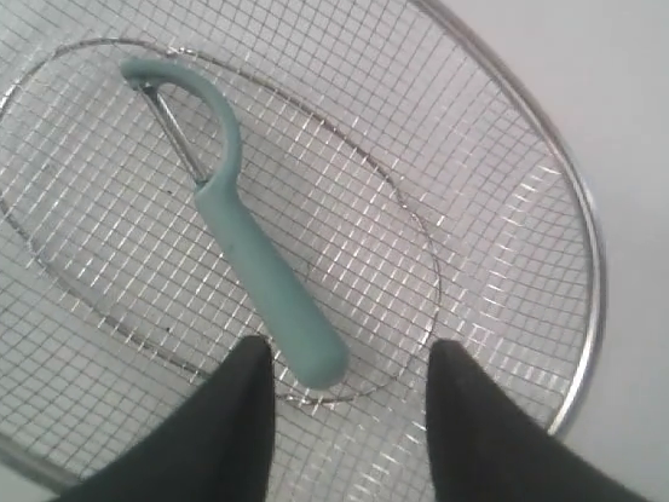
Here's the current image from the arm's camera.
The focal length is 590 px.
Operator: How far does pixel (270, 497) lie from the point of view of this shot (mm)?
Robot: About 264mm
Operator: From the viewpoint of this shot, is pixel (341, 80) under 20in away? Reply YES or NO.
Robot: YES
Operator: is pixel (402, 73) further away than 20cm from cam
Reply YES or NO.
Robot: YES
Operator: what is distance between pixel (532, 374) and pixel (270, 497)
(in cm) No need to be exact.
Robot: About 13cm
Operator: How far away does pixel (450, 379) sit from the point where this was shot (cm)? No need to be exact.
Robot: About 10cm
